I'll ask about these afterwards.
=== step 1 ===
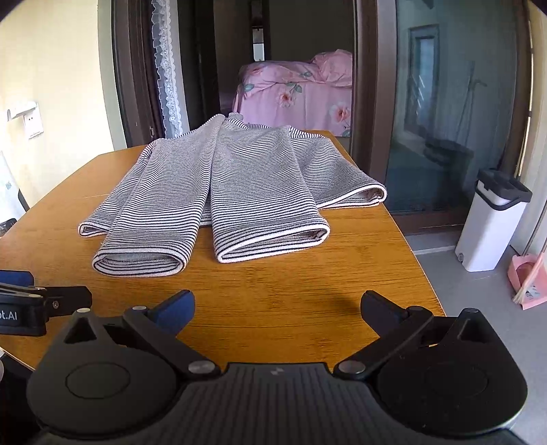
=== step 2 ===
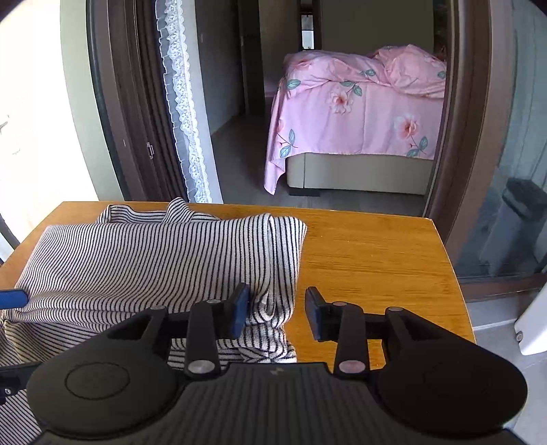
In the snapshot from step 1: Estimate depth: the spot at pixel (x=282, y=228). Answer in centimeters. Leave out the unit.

19.2

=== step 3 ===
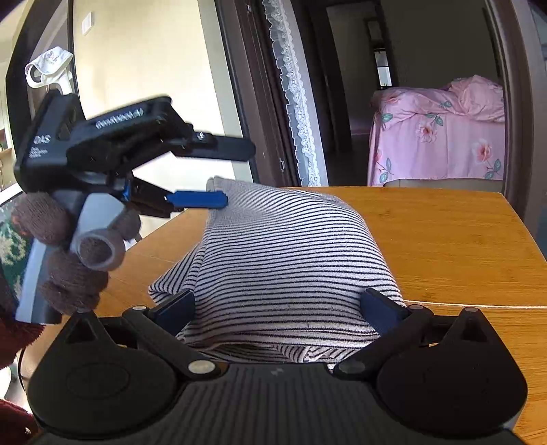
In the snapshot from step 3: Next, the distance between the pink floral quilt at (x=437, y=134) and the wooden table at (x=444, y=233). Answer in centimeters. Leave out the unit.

98.3

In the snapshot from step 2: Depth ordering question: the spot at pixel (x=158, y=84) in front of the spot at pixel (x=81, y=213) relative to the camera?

no

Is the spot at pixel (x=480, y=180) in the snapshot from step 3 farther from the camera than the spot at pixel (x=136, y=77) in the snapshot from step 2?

yes

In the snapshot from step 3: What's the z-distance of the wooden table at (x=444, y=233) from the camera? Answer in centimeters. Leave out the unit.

25.7

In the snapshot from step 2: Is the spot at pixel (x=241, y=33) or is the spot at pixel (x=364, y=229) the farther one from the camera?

spot at pixel (x=241, y=33)

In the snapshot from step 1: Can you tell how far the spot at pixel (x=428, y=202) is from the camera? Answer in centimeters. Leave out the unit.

105.6

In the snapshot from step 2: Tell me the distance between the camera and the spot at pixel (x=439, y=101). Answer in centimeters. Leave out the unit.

79.2

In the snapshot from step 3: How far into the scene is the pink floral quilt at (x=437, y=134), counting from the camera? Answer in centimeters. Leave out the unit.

94.4

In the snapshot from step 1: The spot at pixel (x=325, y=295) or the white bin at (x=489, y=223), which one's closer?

spot at pixel (x=325, y=295)

